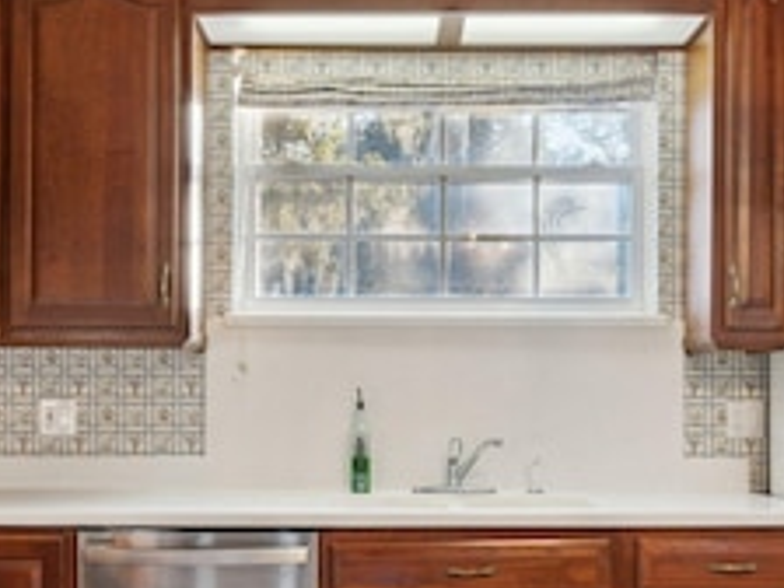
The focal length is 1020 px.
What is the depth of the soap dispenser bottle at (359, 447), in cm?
327.5
